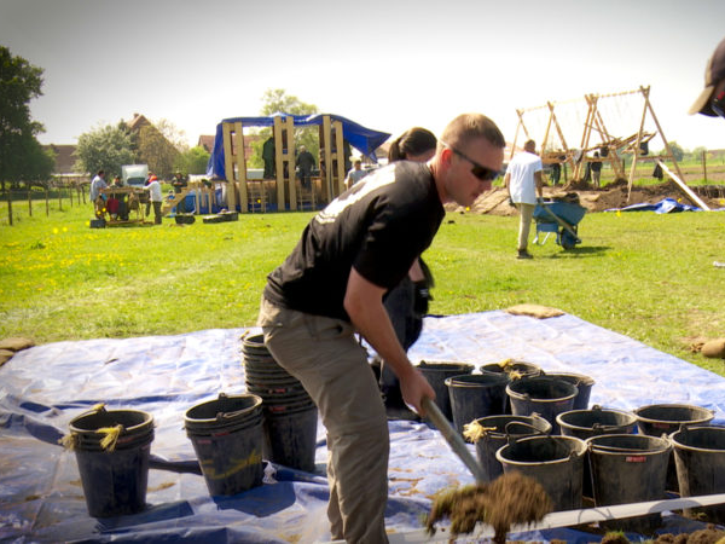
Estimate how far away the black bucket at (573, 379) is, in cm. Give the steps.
Opposite edges: (546, 373), (589, 406)
True span ≈ 37.4 cm
Span in the image = sqrt((589 - 546)^2 + (406 - 373)^2) = 54 px
Focal length ≈ 710 px
Distance from the camera = focal length * true span / span in the image = 710 * 37.4 / 54 = 491.7 cm
